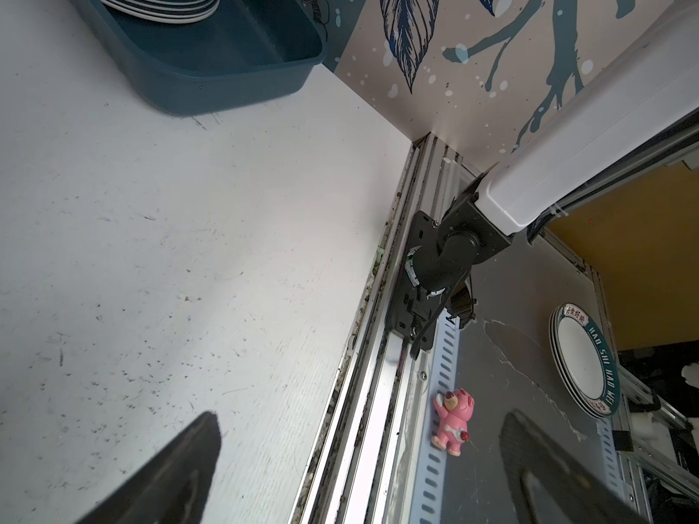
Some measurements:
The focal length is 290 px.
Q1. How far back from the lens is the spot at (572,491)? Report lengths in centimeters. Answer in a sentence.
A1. The spot at (572,491) is at a depth of 6.4 centimetres.

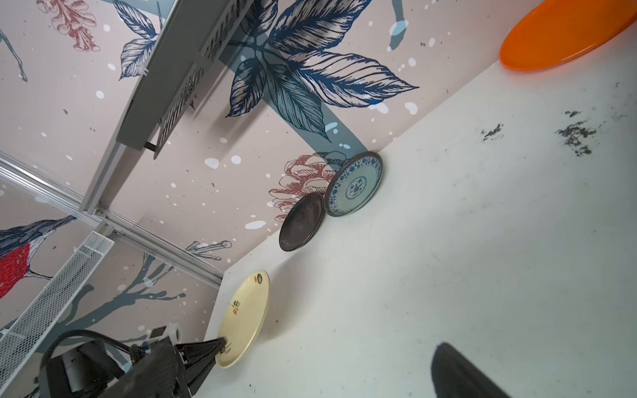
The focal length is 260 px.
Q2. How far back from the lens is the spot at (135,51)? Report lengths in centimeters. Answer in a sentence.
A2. The spot at (135,51) is at a depth of 47.3 centimetres.

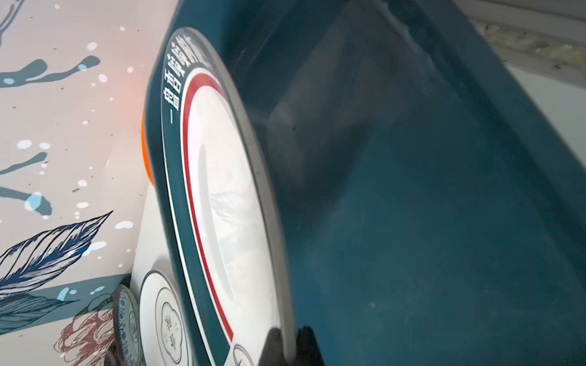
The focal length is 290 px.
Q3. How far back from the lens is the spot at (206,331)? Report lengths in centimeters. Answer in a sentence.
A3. The spot at (206,331) is at a depth of 20.0 centimetres.

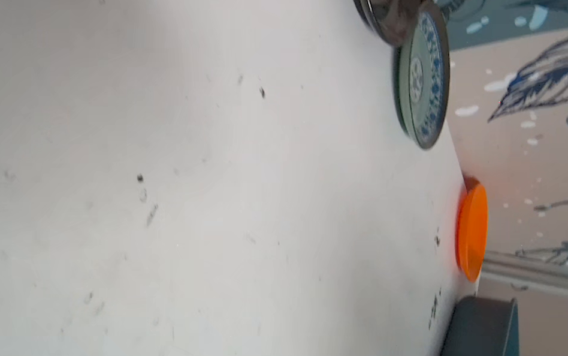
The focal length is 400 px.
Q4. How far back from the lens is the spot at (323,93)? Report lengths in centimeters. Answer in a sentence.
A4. The spot at (323,93) is at a depth of 32.7 centimetres.

